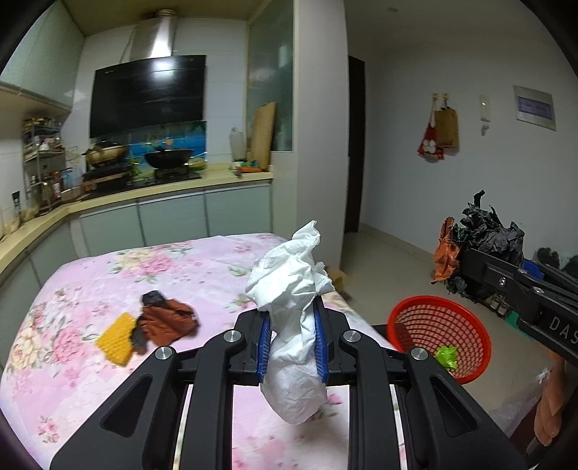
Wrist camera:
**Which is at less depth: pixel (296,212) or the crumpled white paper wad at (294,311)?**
The crumpled white paper wad at (294,311).

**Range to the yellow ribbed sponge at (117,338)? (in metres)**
0.208 m.

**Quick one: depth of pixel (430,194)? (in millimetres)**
1692 mm.

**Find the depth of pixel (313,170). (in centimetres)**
101.8 cm.

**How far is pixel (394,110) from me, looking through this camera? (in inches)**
68.8 in.

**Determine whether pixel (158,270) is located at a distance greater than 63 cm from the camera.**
Nope.

